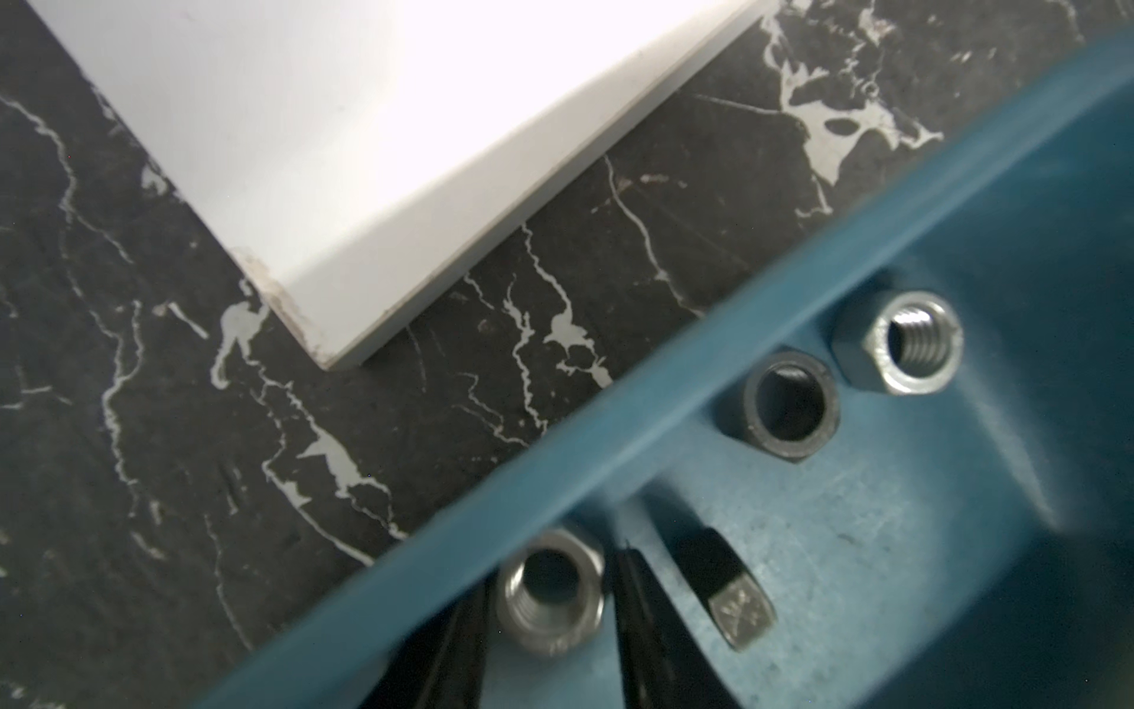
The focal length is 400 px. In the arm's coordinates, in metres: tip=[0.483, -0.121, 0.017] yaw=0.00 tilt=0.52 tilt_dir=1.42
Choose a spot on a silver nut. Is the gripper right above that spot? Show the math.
Silver nut: pixel (550, 592)
Going straight down, the gripper lands at: (554, 562)
Error right in the image ≈ -0.001 m
Error up in the image ≈ -0.008 m
Image right, in the arm's axes = (cos(yaw), sin(yaw)) = (cos(0.00), sin(0.00)) = (1.000, 0.000)
Image up, in the arm's axes = (-sin(yaw), cos(yaw)) = (0.000, 1.000)
Move = error right × image right + error up × image up = -0.001 × (1.000, 0.000) + (-0.008) × (0.000, 1.000) = (-0.001, -0.008) m
Goal = tip + move = (0.483, -0.121) + (-0.001, -0.008) = (0.482, -0.129) m
Distance to move = √((-0.001)² + (-0.008)²) = 0.008 m
Lined up (within 0.02 m)? 0.008 < 0.02, so yes
